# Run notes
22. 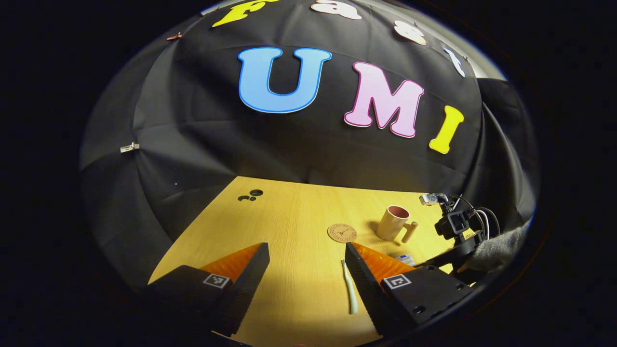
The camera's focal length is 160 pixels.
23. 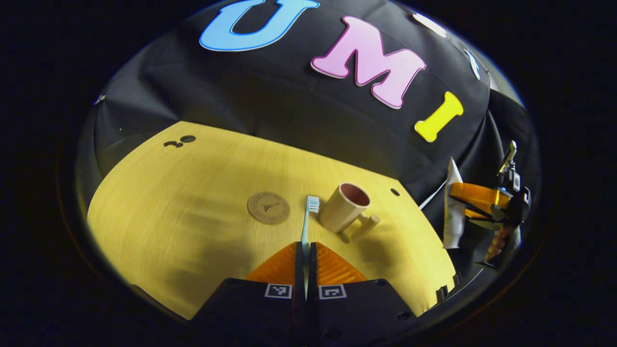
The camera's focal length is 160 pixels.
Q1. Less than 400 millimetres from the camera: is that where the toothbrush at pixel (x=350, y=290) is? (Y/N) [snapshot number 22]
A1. Y

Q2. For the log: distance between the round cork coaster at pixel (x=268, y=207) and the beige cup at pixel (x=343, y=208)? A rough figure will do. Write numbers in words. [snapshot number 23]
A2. one hundred fifty-two millimetres

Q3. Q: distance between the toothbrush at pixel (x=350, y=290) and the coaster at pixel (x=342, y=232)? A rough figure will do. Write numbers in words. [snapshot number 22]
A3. two hundred fourteen millimetres

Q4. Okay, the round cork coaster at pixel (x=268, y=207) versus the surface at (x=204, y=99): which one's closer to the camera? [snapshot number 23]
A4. the round cork coaster at pixel (x=268, y=207)

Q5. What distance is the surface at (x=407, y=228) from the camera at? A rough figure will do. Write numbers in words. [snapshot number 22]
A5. three hundred forty-two millimetres

